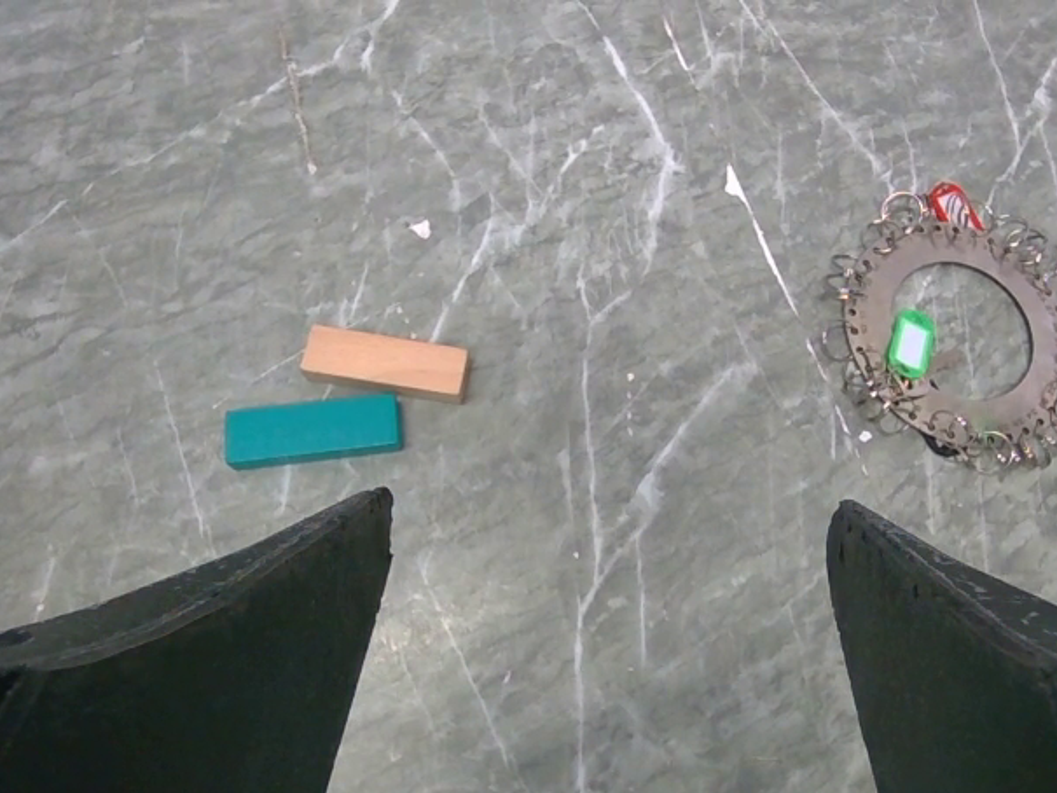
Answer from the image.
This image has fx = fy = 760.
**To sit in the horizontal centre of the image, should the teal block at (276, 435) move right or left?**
right

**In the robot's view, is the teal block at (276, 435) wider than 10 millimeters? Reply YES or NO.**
YES

